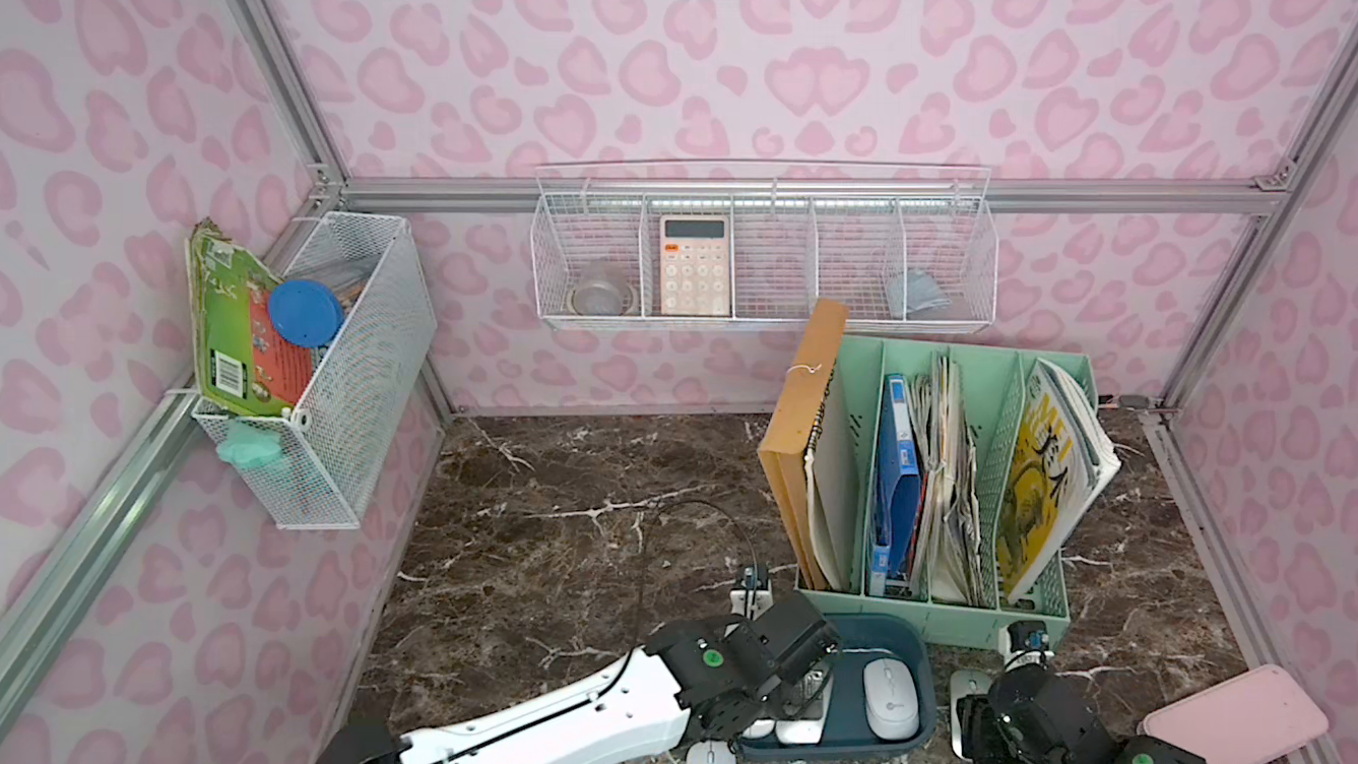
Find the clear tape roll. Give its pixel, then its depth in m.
(591, 298), 0.986 m
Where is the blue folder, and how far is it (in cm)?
(898, 489), 86.9 cm
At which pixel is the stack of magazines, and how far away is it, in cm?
(955, 561), 86.6 cm
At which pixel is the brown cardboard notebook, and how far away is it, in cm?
(783, 460), 74.3 cm
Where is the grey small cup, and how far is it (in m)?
(923, 294), 1.022 m
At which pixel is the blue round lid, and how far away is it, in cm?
(306, 314), 76.1 cm
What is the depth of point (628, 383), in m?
1.236
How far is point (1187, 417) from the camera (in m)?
1.243
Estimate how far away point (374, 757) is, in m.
0.431
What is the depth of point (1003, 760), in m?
0.751
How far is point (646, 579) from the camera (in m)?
1.032
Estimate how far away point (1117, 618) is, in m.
0.991
